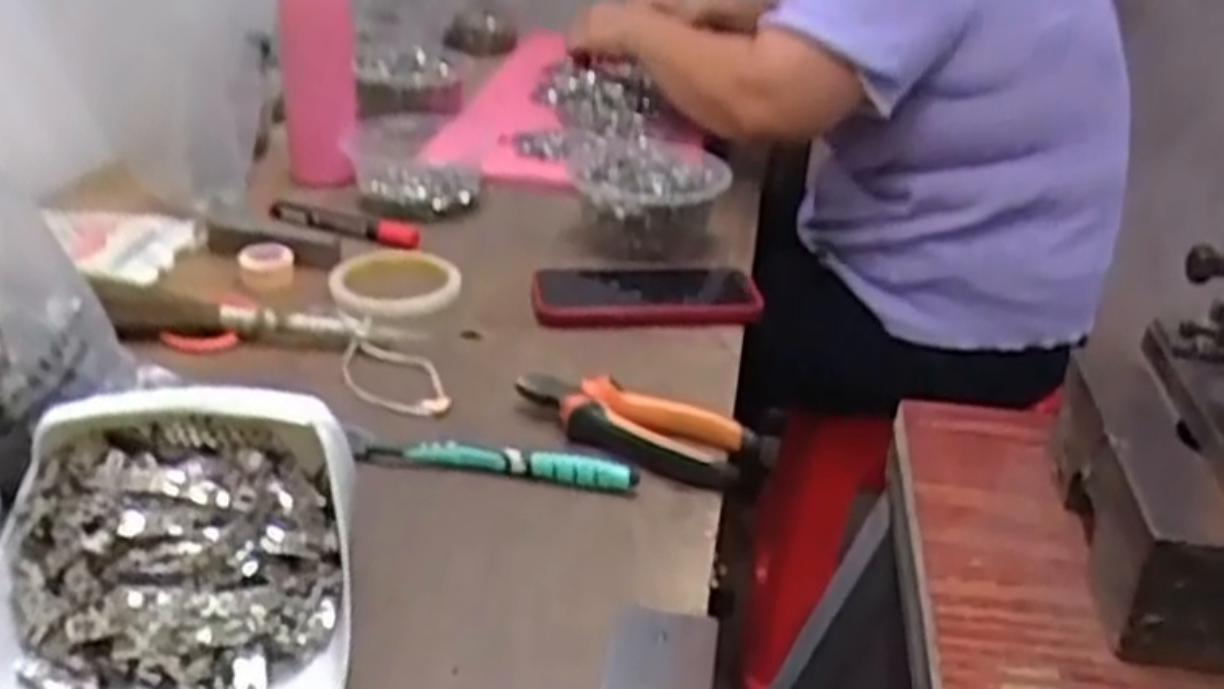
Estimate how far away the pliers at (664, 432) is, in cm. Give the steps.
Edge pixels: (516, 387), (770, 470)
True span across the view ≈ 16.0 cm
Span in pixels = √((770 − 516)² + (470 − 387)²) = 267 px
Focal length ≈ 1160 px
Depth = focal length × true span / span in pixels = 1160 × 16.0 / 267 = 69.5 cm
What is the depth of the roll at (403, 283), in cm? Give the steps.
Edge pixels: (327, 283), (462, 283)
True span across the view ≈ 10.4 cm
Span in pixels = 462 − 327 = 135 px
Depth = focal length × true span / span in pixels = 1160 × 10.4 / 135 = 89.4 cm
